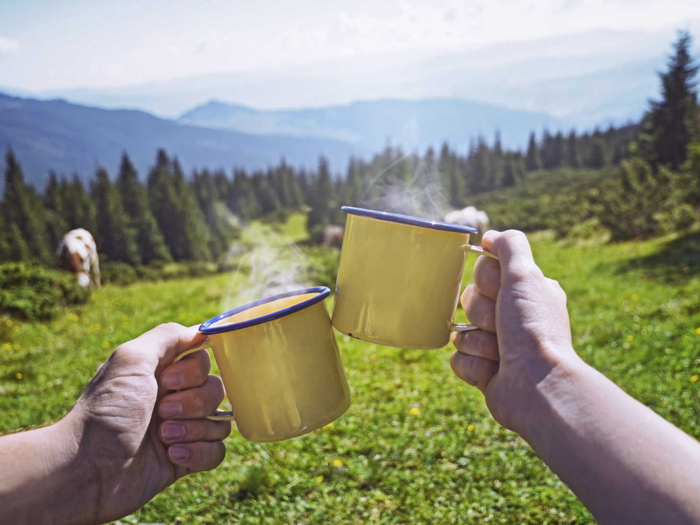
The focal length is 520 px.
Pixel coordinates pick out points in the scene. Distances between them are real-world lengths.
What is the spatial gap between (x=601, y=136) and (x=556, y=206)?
28075mm

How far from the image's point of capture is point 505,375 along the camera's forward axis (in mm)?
1691

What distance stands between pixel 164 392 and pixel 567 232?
1655cm

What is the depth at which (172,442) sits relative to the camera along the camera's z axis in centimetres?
188

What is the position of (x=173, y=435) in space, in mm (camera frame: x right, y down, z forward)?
(-642, 629, 1861)

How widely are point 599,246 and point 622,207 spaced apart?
1382 mm

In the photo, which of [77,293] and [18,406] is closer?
[18,406]

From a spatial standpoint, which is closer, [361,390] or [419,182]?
[419,182]

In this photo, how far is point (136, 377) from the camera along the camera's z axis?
1684 millimetres

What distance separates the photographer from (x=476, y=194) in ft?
137

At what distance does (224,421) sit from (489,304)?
3.76 feet

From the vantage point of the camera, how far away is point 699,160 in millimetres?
13336

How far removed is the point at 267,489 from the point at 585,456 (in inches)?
96.3

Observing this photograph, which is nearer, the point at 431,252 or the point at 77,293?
the point at 431,252

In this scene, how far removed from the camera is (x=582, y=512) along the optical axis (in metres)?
2.89

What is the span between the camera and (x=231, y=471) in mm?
3474

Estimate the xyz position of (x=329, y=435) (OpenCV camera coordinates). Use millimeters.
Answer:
(-154, 1294, 3880)

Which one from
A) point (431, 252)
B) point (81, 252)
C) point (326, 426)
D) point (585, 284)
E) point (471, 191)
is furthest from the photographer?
point (471, 191)

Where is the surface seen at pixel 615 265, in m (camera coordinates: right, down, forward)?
(4.83, 0.05, 9.62)

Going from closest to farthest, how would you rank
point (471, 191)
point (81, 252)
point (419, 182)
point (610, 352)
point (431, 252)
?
point (431, 252)
point (419, 182)
point (610, 352)
point (81, 252)
point (471, 191)

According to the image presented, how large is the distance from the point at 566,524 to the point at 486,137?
4726cm

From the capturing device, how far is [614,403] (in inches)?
52.7

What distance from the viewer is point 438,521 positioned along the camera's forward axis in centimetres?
292
